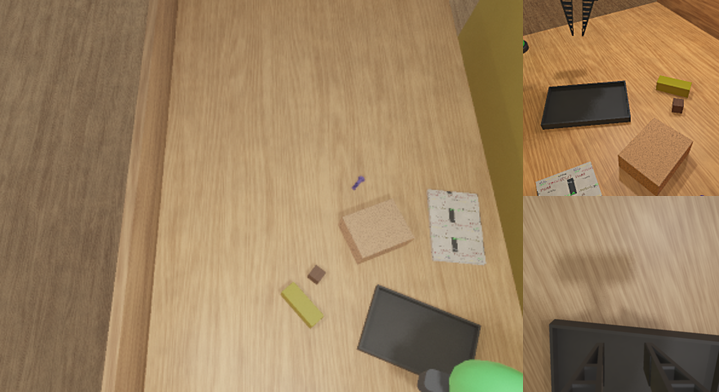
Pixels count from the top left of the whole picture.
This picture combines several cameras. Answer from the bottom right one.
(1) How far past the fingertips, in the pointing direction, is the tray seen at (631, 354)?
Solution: 15.6 centimeters
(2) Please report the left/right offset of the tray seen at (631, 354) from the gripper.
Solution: right: 2.7 centimeters
